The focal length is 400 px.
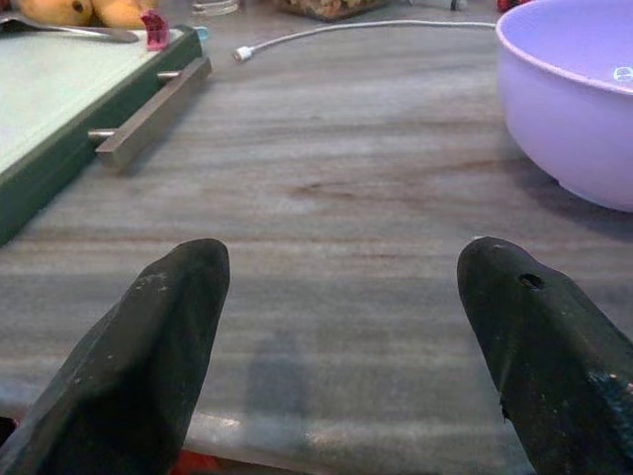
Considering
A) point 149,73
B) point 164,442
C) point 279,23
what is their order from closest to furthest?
point 164,442 → point 149,73 → point 279,23

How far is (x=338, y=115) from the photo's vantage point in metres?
0.242

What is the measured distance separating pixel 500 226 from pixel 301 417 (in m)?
0.109

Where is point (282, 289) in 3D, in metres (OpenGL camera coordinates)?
(-0.014, -0.020, -0.147)

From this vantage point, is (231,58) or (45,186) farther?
(231,58)

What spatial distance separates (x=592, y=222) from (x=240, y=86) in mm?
227

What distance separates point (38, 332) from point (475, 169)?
0.633 feet

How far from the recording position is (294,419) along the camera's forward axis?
114 mm

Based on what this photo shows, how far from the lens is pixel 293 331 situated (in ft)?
0.440

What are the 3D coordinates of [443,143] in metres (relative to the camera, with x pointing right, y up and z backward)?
(0.064, 0.048, -0.212)

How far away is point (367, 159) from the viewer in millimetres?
205

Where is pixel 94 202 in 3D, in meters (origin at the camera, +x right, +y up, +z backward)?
(-0.109, 0.016, -0.193)

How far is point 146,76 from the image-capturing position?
28.1cm

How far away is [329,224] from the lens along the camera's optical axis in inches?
6.74

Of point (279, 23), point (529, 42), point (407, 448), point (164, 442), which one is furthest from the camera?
point (279, 23)

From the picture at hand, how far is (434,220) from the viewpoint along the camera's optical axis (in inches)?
6.69

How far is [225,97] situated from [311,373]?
0.209 m

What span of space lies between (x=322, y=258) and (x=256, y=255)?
0.027m

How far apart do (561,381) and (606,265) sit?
108 millimetres

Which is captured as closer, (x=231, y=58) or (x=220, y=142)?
(x=220, y=142)

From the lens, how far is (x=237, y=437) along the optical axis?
112 mm

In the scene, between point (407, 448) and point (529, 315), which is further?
point (407, 448)

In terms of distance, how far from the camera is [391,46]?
0.328 m
